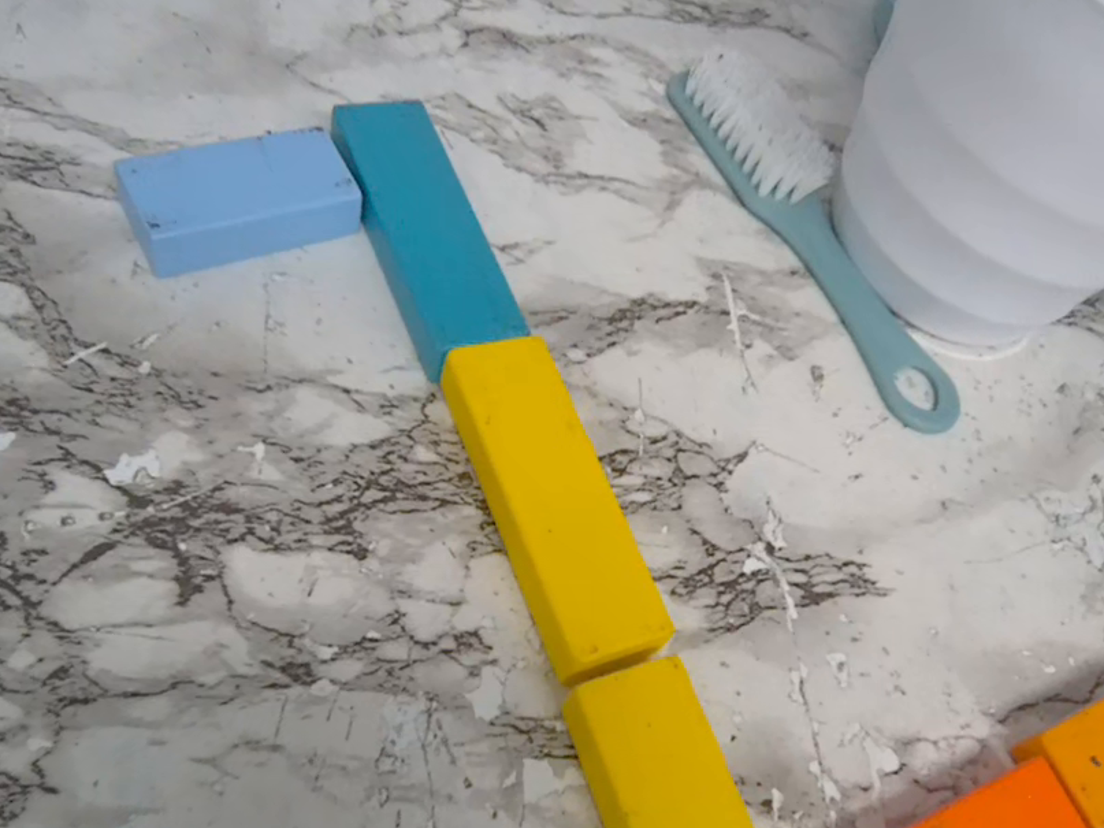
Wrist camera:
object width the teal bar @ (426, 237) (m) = 0.032
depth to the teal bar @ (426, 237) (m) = 0.267
